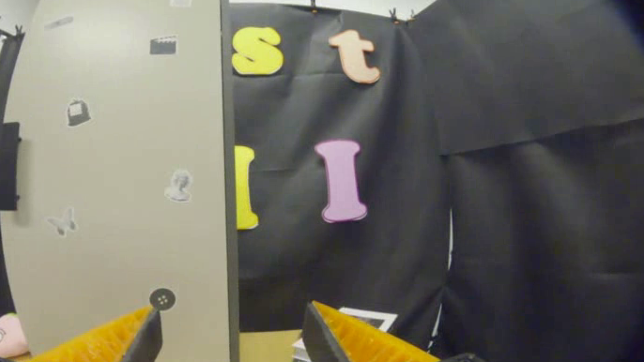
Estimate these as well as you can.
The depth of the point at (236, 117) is 42 inches.
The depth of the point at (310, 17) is 49 inches.
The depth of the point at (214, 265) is 16 inches.
